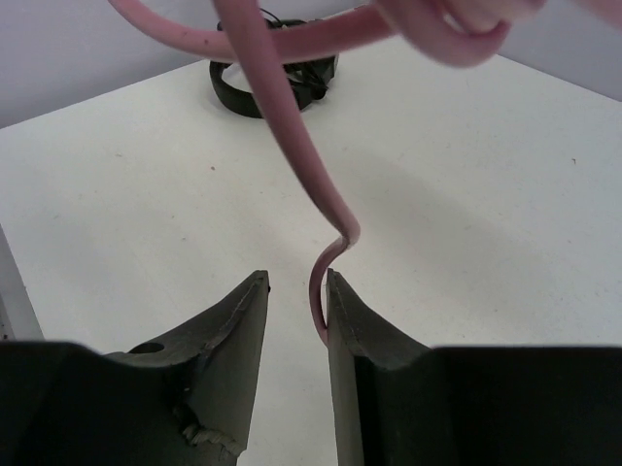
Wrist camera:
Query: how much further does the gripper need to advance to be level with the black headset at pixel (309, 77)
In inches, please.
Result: 15.2 in
